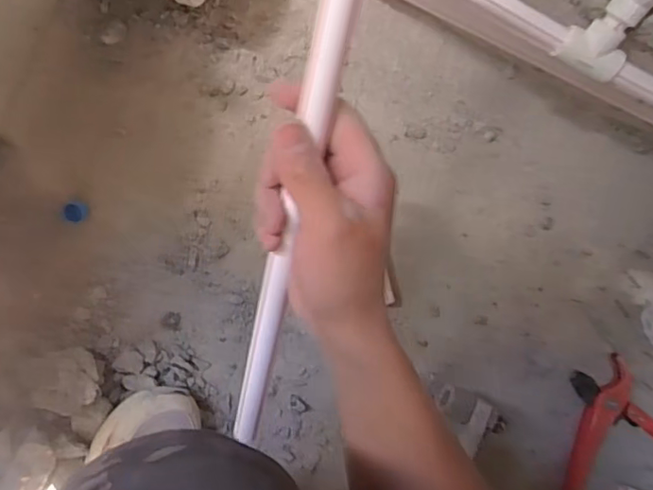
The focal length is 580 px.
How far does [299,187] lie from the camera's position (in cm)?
32.4

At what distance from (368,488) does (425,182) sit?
40.0 cm

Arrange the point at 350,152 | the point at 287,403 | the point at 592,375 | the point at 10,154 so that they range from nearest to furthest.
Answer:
the point at 350,152 → the point at 10,154 → the point at 287,403 → the point at 592,375

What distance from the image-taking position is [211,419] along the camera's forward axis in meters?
0.637

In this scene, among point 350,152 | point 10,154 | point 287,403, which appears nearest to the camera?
point 350,152

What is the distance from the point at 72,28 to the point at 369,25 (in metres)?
0.328

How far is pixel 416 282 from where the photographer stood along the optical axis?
2.353ft

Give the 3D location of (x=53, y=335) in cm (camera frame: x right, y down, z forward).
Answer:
(-29.7, 9.9, 59.3)

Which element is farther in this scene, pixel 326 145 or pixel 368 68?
pixel 368 68

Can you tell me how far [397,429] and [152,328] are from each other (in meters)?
0.352

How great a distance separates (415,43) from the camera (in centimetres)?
68.3

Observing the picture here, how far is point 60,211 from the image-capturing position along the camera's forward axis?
1.998 ft

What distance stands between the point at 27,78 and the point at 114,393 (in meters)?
0.343

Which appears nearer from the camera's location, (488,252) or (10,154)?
(10,154)

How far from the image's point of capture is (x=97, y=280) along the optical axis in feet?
2.034

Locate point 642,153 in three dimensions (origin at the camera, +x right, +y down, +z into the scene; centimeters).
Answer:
(36.9, -10.9, 76.3)

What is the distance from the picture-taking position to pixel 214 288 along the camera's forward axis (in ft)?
2.172

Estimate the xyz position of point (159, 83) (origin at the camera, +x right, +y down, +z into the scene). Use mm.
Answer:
(-188, -181, 631)

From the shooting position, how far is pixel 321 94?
32.6 centimetres

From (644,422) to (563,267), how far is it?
8.53 inches

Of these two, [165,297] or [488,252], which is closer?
[165,297]

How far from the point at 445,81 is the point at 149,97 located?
345mm

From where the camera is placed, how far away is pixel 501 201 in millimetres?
733
